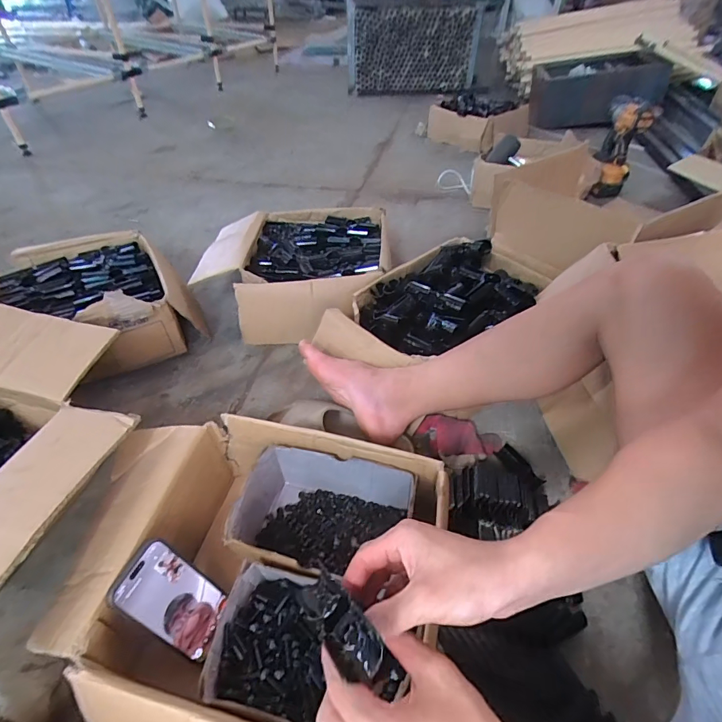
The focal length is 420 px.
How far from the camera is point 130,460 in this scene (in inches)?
22.35

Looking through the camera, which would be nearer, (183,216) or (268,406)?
(268,406)

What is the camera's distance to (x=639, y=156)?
1.707 meters

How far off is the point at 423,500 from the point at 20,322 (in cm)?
71.3

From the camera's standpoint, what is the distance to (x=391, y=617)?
0.969 ft

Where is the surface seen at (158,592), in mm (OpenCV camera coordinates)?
(-215, 246, 443)

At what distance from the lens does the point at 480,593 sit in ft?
0.949

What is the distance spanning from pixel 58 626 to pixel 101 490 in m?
0.245

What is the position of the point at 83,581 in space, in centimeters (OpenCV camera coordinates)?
(-30.2, 24.0, 45.3)

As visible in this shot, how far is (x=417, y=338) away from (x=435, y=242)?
0.585 meters

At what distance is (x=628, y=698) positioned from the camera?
0.452 meters

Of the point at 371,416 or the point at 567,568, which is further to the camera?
the point at 371,416

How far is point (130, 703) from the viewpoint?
355 mm

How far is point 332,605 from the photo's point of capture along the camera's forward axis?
1.057ft

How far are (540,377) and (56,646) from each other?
61.0cm

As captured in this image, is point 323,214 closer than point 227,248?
No

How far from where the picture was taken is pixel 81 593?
431 mm

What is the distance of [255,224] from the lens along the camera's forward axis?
1.051m

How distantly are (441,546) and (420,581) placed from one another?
0.029 metres

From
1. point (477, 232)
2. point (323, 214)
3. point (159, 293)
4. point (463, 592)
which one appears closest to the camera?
point (463, 592)

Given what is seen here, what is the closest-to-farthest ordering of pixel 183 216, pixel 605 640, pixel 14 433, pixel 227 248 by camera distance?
1. pixel 605 640
2. pixel 14 433
3. pixel 227 248
4. pixel 183 216

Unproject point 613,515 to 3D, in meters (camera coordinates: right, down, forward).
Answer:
(0.195, 0.119, 0.322)
